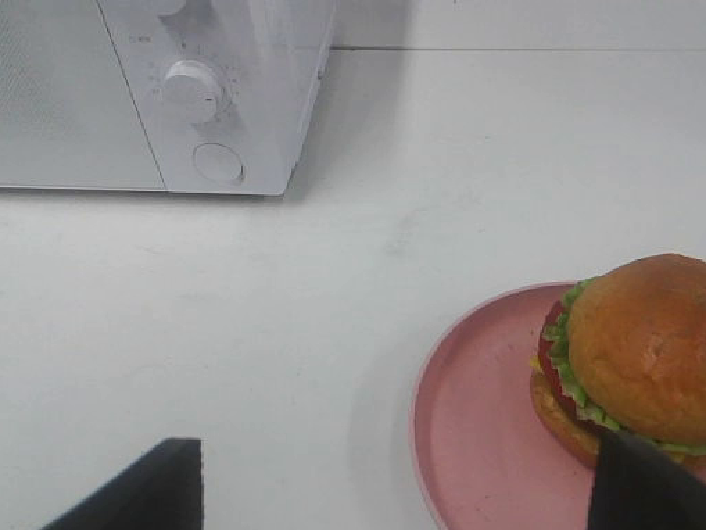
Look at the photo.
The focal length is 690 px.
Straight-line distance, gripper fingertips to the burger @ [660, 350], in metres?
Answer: My estimate: 0.224 m.
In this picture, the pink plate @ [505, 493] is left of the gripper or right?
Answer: Right, as far as I can tell.
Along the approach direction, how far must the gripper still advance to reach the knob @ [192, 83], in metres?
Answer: Approx. 0.362 m.
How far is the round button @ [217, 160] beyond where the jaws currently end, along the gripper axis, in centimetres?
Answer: About 40.9 cm, forward only.
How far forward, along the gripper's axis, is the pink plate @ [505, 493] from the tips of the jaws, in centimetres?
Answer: Around 21.4 cm forward.
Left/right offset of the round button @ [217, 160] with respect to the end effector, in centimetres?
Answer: 12.2 cm left or so.
